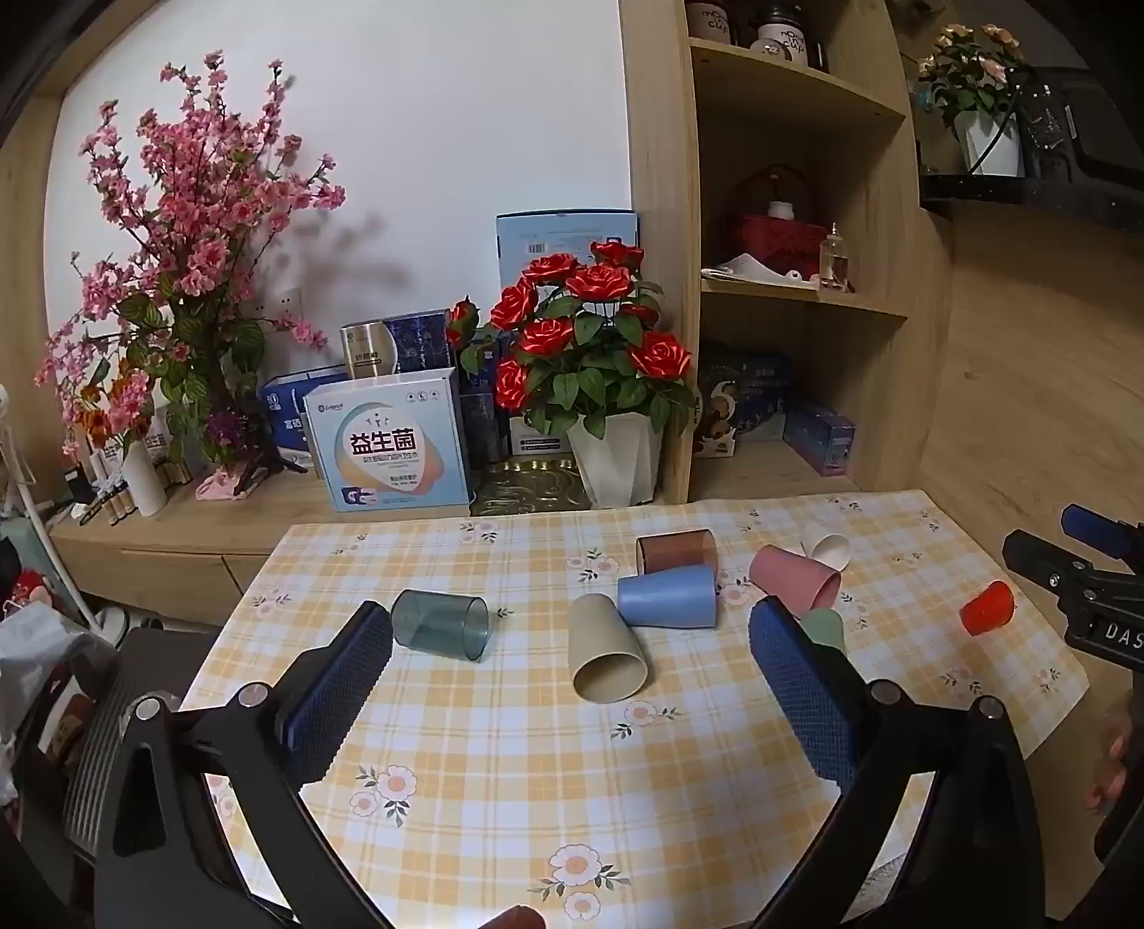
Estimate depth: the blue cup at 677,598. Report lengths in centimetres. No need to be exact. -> Close to 44 centimetres.
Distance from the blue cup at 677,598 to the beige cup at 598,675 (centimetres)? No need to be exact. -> Roughly 12 centimetres.
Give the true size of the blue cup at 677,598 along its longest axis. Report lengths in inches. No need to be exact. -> It's 4 inches long.
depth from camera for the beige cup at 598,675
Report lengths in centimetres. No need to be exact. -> It's about 42 centimetres away.
